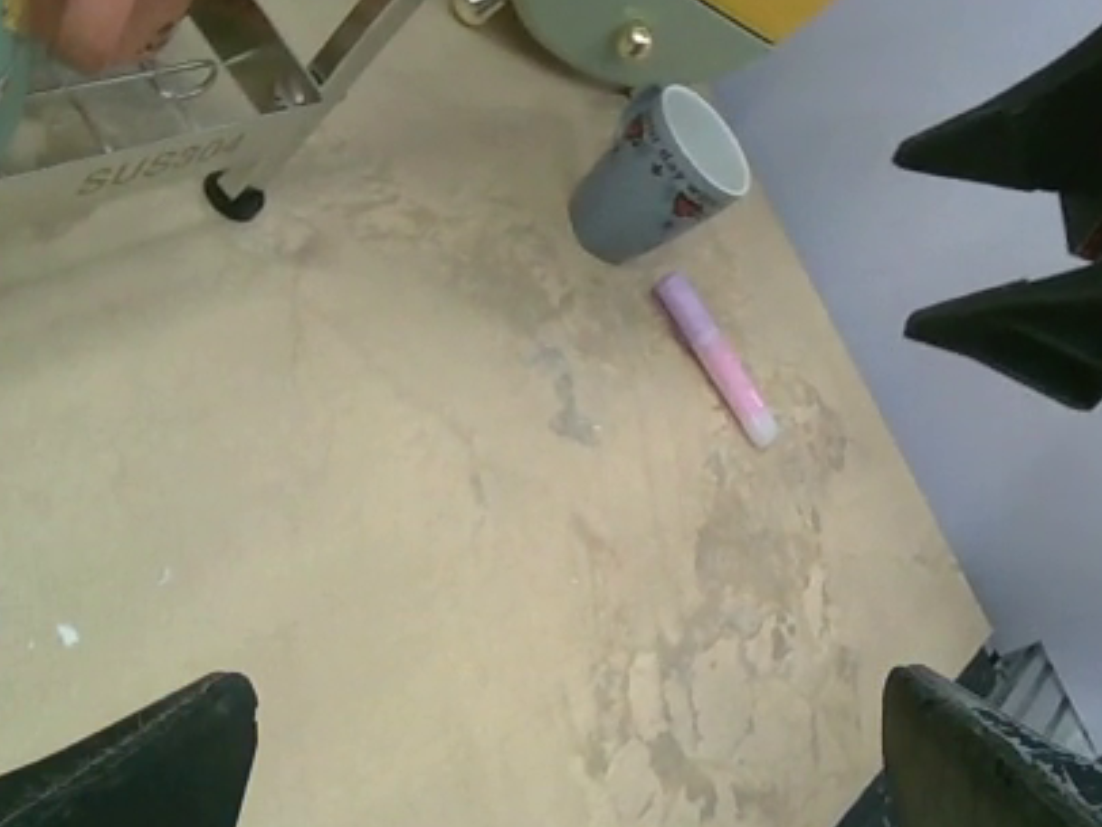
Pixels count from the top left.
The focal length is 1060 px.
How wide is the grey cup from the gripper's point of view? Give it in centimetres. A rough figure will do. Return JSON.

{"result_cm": 6}

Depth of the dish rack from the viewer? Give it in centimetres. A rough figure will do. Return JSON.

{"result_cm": 33}

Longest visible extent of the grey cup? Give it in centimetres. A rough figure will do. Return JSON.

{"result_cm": 10}

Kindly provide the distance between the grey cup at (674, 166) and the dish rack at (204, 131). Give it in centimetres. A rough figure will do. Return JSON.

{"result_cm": 27}

